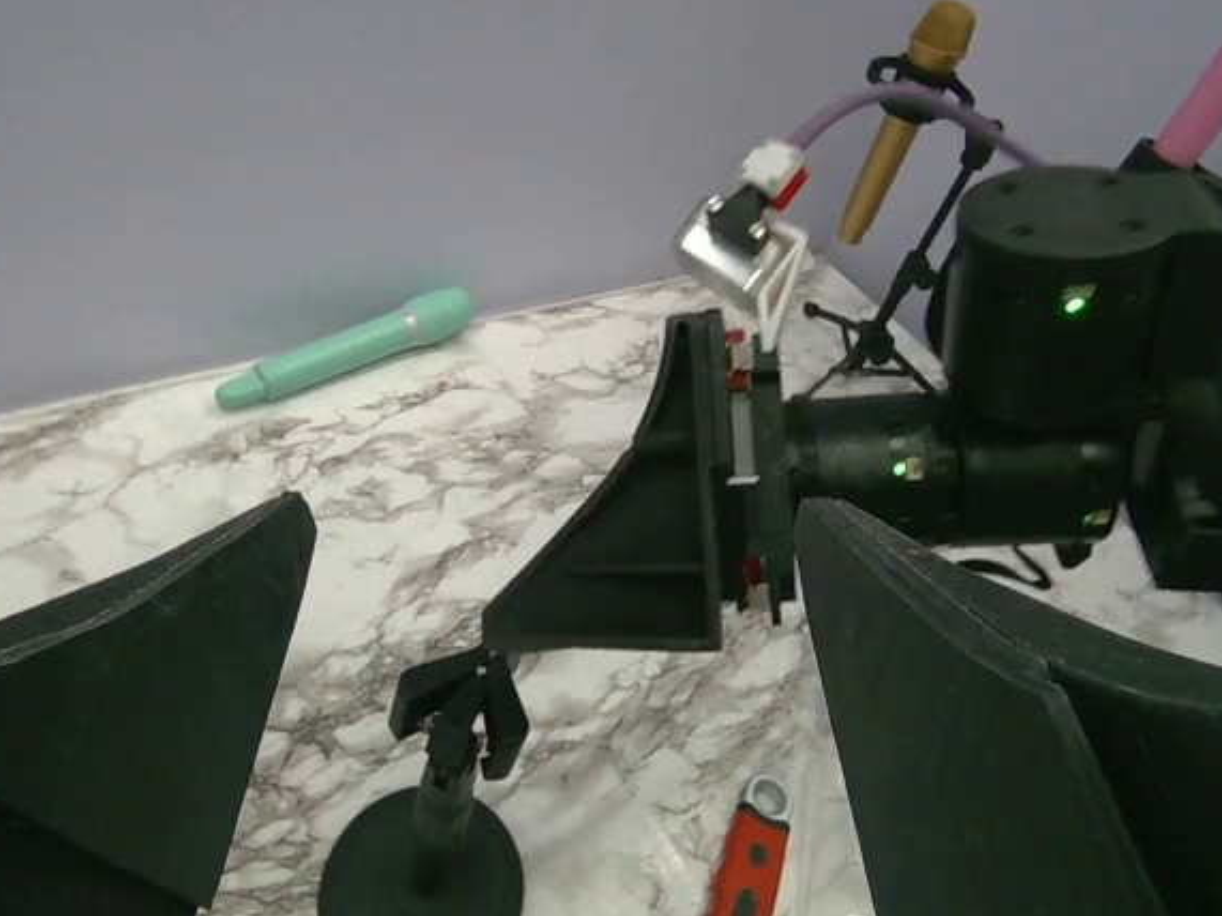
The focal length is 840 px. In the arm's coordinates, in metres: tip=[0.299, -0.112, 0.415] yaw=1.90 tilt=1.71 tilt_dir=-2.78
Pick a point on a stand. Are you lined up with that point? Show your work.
Stand: pixel (424, 855)
Where the gripper would land if lowered straight down: below the picture
Gap right in the picture ≈ -0.007 m
Gap up in the picture ≈ 0.058 m
Picture right, in the arm's axes = (cos(yaw), sin(yaw)) = (cos(1.90), sin(1.90)) = (-0.323, 0.946)
Picture up, in the arm's axes = (-sin(yaw), cos(yaw)) = (-0.946, -0.323)
Move = gap right × picture right + gap up × picture up = -0.007 × (-0.323, 0.946) + 0.058 × (-0.946, -0.323) = (-0.053, -0.025) m
New position = tip + move = (0.299, -0.112) + (-0.053, -0.025) = (0.246, -0.137) m
Length of the move = √((-0.053)² + (-0.025)²) = 0.059 m
Lined up (within 0.02 m)? 0.059 ≥ 0.02, so no
